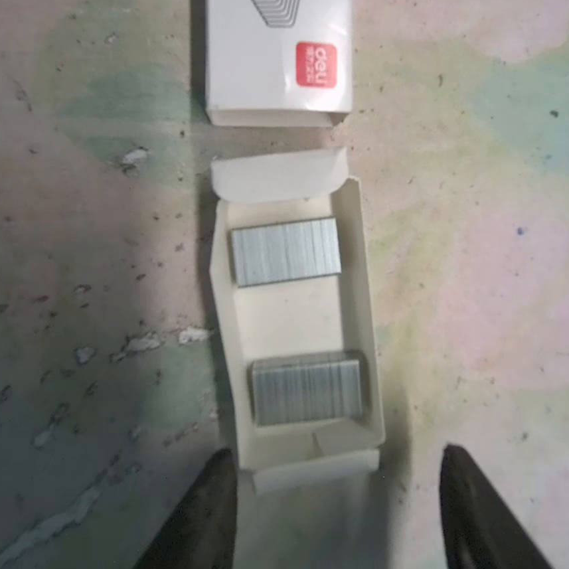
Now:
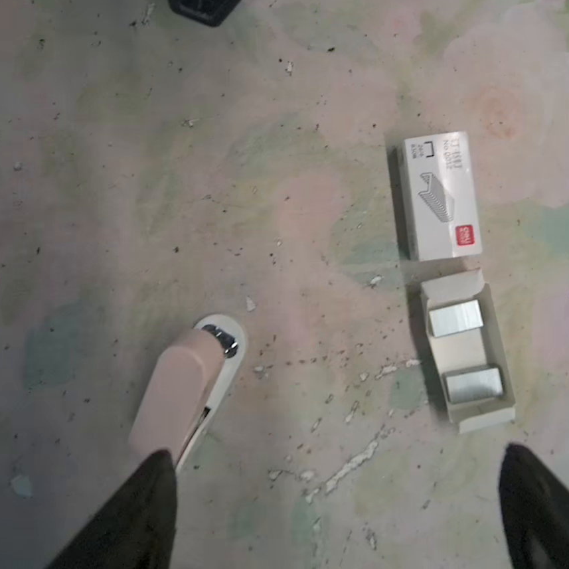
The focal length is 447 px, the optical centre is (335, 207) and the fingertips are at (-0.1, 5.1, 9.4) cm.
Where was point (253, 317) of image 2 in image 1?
out of view
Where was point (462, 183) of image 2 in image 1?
out of view
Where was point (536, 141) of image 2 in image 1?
out of view
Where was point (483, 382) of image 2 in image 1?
[329, 387]
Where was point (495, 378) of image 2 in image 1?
[353, 381]
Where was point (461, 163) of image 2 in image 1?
out of view
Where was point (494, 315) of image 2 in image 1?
[362, 250]
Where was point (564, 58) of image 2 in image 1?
out of view
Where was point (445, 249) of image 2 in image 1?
[269, 90]
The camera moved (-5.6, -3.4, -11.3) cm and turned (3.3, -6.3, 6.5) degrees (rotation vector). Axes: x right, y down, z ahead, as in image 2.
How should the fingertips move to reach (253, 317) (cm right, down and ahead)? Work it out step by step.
Same point in image 1: out of view, so can't triangulate
Depth by eye ~ 22.2 cm
Right of the camera ~ -4.1 cm
Down from the camera ~ 5.0 cm
From the fingertips = (right, down, depth) - fingertips = (-4.1, 5.0, 22.2) - (-0.1, 5.1, 9.4) = (-4.0, -0.1, 12.8) cm
Between the fingers? no
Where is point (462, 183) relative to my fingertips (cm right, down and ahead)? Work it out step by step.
Same point in image 1: out of view, so can't triangulate
Depth by eye ~ 20.9 cm
Right of the camera = (x - centre x) * depth / focal length = (462 - 335) * 20.9 / 447 = 5.9 cm
Down from the camera = (y - centre y) * depth / focal length = (183 - 207) * 20.9 / 447 = -1.1 cm
From the fingertips = (right, down, depth) - fingertips = (5.9, -1.1, 20.9) - (-0.1, 5.1, 9.4) = (6.0, -6.2, 11.5) cm
Between the fingers? no
